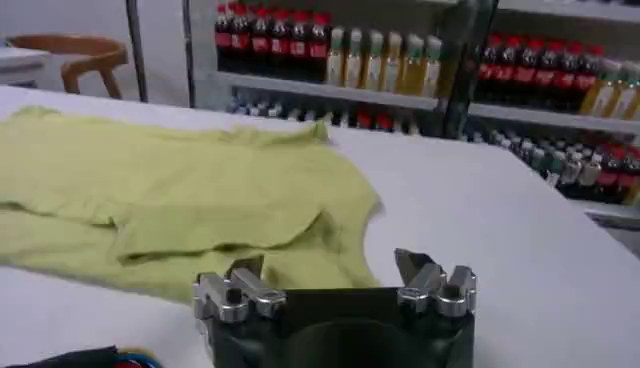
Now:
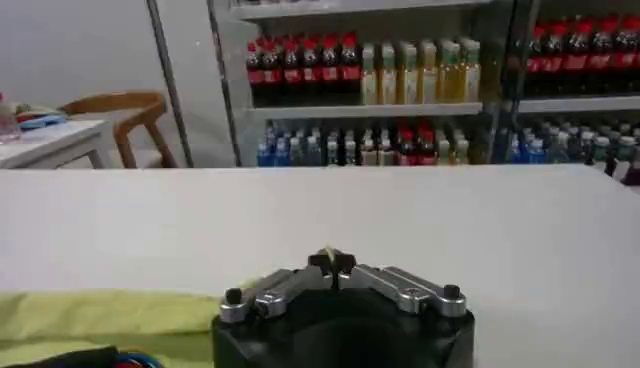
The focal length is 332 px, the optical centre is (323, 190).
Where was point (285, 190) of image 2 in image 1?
[218, 131]
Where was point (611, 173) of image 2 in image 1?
[544, 179]
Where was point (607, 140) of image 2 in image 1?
[543, 153]
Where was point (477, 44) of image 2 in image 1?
[439, 43]
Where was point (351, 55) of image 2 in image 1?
[320, 33]
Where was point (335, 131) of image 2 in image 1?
[297, 108]
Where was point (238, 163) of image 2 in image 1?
hidden
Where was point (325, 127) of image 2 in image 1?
[288, 103]
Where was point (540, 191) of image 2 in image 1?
[455, 162]
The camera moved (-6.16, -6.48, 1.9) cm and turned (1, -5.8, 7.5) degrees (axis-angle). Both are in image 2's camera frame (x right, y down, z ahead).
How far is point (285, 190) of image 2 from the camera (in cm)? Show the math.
Match in image 1: (218, 131)
Lens distortion: small
With the camera's turn undone = (218, 131) rotated by (-1, 5.8, -7.5) degrees = (248, 150)
Disparity in y = 150 - 190 = -40 px
Pixels from centre = 150 - 190 = -40 px
Depth = (focal length × move down - pixels from centre × move ahead) / disparity = (332 × (-6.48) - (-40) × 1.9) / (-40) = (-2151.36 - (-76)) / (-40) = -2075.36 / (-40) = 51.9 cm
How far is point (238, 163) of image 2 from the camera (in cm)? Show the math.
Match in image 1: hidden, so can't triangulate
Estimated depth ≈ 132.3 cm
